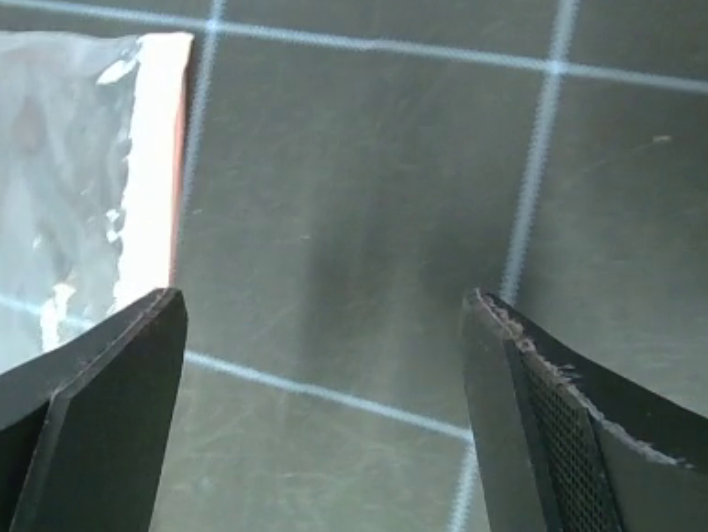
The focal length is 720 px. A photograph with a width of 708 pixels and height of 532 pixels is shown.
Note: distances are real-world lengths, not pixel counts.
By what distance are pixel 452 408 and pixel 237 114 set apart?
11.3 cm

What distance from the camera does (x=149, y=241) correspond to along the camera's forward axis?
0.240 meters

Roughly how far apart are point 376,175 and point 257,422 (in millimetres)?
88

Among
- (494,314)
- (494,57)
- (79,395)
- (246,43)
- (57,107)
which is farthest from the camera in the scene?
(57,107)

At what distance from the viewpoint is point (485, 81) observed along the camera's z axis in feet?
0.675

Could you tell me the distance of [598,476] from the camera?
0.076 meters

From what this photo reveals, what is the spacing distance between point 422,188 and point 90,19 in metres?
0.131

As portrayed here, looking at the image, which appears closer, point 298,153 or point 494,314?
point 494,314

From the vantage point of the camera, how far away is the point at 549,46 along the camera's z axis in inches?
7.88

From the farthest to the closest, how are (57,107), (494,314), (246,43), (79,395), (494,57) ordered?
(57,107) → (246,43) → (494,57) → (494,314) → (79,395)

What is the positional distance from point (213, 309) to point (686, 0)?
0.544ft

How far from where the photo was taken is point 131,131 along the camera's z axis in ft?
0.785

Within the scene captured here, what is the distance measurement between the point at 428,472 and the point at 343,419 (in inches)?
1.17

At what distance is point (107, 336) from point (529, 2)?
152mm

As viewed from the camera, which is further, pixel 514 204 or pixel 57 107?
pixel 57 107

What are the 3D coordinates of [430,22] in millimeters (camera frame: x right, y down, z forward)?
(22, -72, 209)

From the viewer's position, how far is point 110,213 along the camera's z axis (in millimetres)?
244

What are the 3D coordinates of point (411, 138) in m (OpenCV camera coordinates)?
(0.017, -0.038, 0.213)

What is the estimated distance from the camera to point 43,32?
0.812ft

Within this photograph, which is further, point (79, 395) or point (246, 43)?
point (246, 43)

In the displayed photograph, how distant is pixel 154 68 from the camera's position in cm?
23.5

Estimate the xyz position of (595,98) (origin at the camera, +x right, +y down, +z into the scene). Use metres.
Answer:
(0.067, -0.046, 0.198)

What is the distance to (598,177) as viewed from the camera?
0.652 ft
